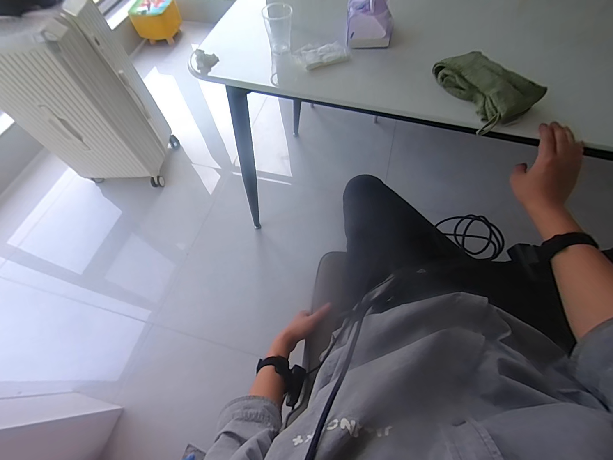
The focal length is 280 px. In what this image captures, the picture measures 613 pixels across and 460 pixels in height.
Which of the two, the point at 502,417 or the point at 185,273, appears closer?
the point at 502,417

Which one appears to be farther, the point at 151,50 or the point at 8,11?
the point at 151,50

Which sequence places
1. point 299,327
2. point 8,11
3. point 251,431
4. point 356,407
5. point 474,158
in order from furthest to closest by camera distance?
point 474,158
point 8,11
point 299,327
point 251,431
point 356,407

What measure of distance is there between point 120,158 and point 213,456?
53.41 inches

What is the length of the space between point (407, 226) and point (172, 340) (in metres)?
1.016

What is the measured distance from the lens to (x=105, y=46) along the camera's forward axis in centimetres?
103.3

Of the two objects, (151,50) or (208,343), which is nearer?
(208,343)

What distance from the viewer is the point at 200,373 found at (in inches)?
43.60

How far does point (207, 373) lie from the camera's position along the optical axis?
1.110 metres

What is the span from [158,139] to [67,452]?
4.090 feet

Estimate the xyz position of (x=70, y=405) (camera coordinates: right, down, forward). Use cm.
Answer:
(-79.2, 58.7, 92.5)

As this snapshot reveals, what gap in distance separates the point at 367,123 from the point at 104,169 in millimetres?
1414

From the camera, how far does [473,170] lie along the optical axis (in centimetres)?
144.2

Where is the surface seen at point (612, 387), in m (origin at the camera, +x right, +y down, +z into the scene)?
(0.318, 0.163, 0.286)

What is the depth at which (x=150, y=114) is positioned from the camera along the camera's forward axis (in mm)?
1294

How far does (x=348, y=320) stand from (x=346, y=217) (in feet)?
1.040

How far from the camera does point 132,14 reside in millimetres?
1934

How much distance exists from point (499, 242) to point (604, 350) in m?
0.336

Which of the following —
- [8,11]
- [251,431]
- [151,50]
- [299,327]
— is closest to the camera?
[251,431]

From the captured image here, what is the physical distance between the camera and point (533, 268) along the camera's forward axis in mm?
448

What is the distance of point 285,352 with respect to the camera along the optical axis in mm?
584

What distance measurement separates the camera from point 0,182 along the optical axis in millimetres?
1564

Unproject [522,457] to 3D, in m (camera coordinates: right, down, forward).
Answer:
(0.163, 0.172, 0.208)
